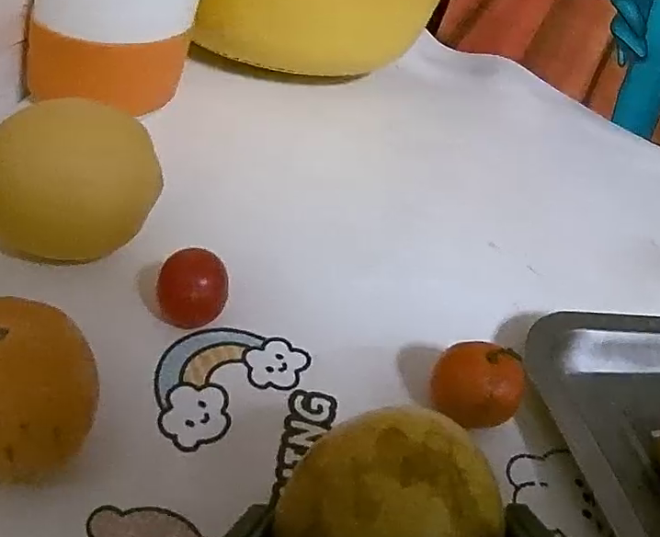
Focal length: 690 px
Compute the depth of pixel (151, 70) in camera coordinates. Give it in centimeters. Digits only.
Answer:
29.9
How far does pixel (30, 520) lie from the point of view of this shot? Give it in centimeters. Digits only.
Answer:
15.0
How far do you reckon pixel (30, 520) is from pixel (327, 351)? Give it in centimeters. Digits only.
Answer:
11.3
